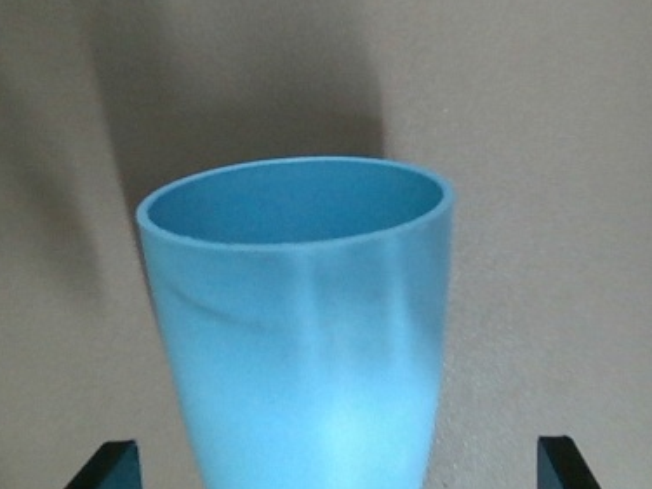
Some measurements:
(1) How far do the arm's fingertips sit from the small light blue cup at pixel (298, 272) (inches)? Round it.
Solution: That's about 2 inches.
